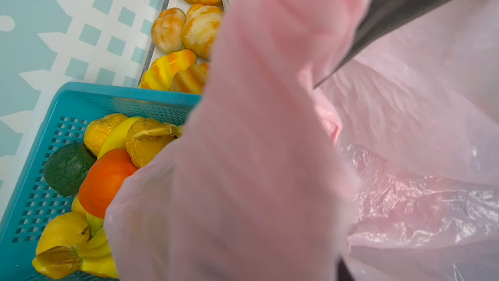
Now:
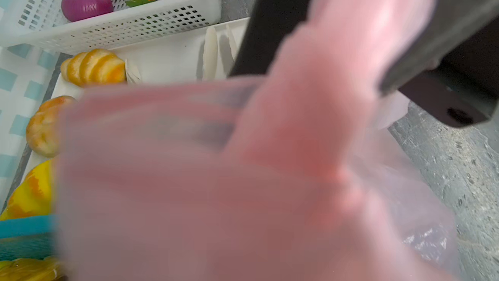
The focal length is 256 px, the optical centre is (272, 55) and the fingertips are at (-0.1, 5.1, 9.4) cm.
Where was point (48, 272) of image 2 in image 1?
[166, 128]
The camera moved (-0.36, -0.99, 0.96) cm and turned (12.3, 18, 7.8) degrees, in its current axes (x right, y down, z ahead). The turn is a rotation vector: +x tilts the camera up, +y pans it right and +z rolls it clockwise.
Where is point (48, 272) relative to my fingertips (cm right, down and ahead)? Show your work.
Match in image 1: (166, 128)
Lens distortion: small, but non-square pixels can throw off triangulation
Depth by eye: about 20.2 cm
Right of the camera: about -17.7 cm
Down from the camera: about 16.0 cm
From the fingertips = (right, down, depth) - fingertips = (-17.7, 16.0, 20.2) - (-0.1, 5.1, 9.4) = (-17.6, 10.9, 10.8) cm
Is that point where the fingertips would close? no
